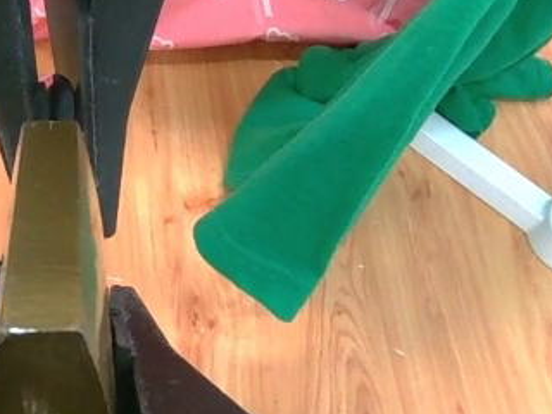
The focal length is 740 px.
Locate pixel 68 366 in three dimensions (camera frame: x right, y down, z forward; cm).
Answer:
(-2.5, 1.9, 8.6)

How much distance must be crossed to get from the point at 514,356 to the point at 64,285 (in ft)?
1.625

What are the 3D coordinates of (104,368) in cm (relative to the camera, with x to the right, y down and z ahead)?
(-2.2, 2.1, 9.3)

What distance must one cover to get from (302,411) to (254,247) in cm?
17.1

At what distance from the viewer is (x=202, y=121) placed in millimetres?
556

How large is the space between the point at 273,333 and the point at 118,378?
0.386 meters

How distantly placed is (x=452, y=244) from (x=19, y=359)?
1.709ft

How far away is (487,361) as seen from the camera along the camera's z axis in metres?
0.533

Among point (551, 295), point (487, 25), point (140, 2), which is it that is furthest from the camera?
point (551, 295)

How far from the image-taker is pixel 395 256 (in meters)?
0.554

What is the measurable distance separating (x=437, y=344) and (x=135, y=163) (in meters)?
0.233

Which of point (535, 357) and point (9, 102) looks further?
point (535, 357)

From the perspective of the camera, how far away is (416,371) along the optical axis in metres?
0.507

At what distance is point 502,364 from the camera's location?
537 mm

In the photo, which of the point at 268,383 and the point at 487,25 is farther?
the point at 268,383

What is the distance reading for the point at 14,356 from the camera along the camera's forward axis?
0.272ft

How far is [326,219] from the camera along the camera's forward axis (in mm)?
304

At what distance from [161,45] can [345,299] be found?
22.3cm

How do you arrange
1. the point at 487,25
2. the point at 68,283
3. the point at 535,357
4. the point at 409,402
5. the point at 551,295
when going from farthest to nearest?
the point at 551,295, the point at 535,357, the point at 409,402, the point at 487,25, the point at 68,283

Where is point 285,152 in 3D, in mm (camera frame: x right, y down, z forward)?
(2, -22, 306)

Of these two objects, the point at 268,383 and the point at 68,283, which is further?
the point at 268,383

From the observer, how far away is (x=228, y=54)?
60.5cm

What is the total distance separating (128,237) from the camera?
476mm
